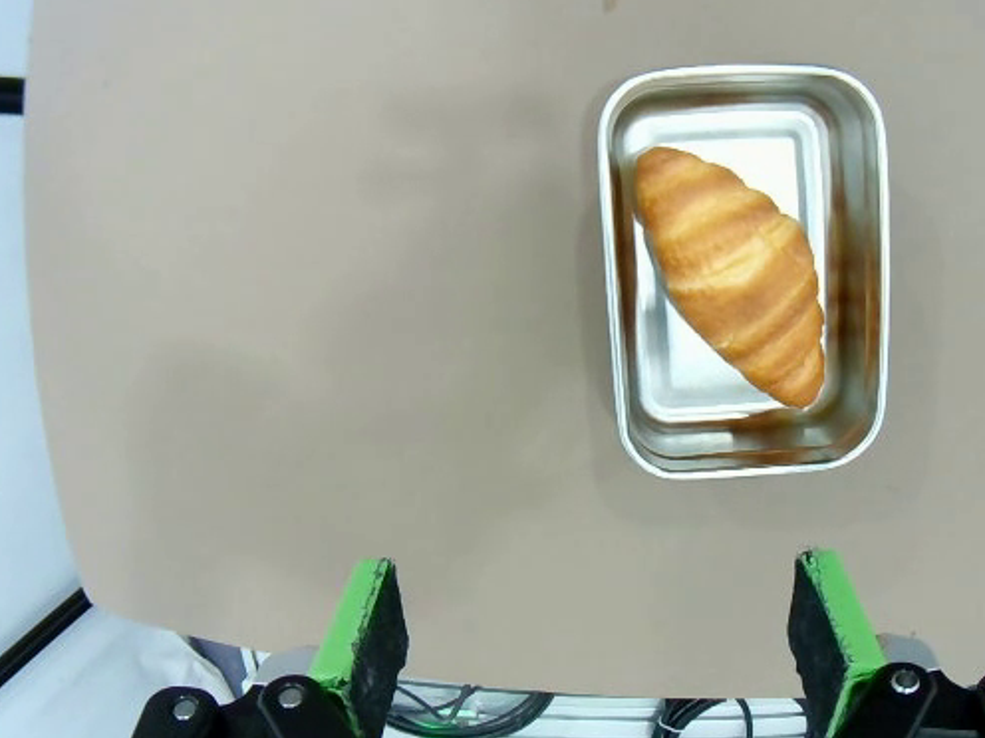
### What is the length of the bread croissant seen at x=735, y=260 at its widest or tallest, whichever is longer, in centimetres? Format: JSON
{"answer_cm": 12.7}

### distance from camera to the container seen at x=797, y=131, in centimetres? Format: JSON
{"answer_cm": 33.5}

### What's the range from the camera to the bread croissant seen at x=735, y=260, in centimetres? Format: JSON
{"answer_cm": 30.8}

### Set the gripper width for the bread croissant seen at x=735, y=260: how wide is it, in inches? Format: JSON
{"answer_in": 2.6}

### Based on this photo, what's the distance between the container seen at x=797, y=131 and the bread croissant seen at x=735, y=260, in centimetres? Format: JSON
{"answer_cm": 8.6}

